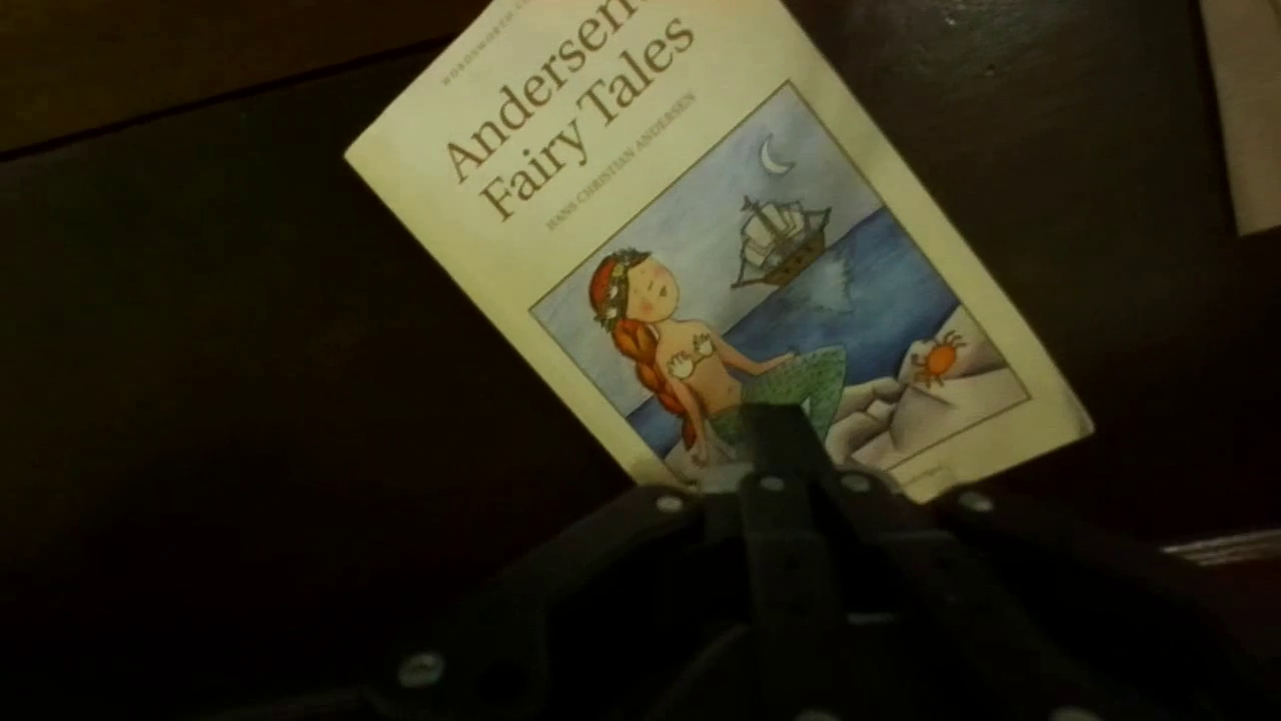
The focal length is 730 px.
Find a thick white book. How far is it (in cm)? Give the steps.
Location: (628, 158)
Endpoints: (575, 411), (883, 135)
Size in the image = sqrt((883 - 575)^2 + (411 - 135)^2) = 414 px
Real size: about 12.5 cm
Distance = focal length * real size / size in the image = 730 * 12.5 / 414 = 22.0 cm
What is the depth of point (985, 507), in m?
0.12
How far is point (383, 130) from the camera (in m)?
0.24
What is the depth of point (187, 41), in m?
0.24
